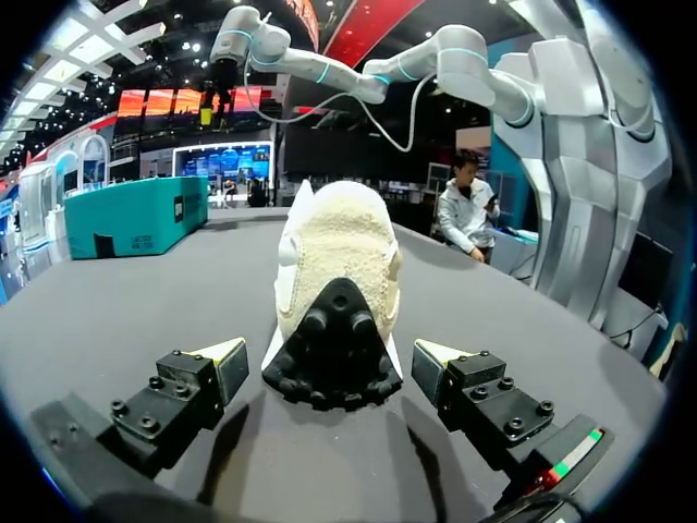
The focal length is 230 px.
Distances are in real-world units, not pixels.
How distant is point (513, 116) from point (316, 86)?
2.191 m

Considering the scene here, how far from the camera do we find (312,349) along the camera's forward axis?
0.101 meters

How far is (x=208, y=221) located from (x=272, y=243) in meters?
0.336

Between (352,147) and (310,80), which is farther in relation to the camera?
(352,147)

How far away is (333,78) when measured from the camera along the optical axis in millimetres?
569

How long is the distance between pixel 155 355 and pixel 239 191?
5.496 meters

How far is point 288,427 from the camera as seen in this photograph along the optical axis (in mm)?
101

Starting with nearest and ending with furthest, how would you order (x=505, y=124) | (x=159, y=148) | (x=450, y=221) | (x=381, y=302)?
1. (x=381, y=302)
2. (x=505, y=124)
3. (x=450, y=221)
4. (x=159, y=148)

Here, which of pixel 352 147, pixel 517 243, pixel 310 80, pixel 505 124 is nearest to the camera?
pixel 505 124

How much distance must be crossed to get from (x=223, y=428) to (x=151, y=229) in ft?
1.241

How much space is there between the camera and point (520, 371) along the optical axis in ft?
0.439

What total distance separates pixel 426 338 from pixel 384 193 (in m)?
2.821

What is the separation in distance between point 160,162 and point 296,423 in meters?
6.059

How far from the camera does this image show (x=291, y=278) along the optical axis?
0.328 feet

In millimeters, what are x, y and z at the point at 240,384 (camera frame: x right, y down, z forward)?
(-47, 58, 90)

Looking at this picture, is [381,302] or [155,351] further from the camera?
[155,351]

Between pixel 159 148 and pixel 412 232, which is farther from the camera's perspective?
pixel 159 148

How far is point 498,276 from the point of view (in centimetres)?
34.2

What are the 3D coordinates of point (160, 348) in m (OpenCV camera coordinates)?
(-0.148, 0.071, 0.135)

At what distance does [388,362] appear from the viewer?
121mm

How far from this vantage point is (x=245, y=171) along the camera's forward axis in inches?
189.19

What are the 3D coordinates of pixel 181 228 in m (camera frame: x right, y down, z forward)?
(-0.351, -0.072, 0.414)

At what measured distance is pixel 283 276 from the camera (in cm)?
10.6
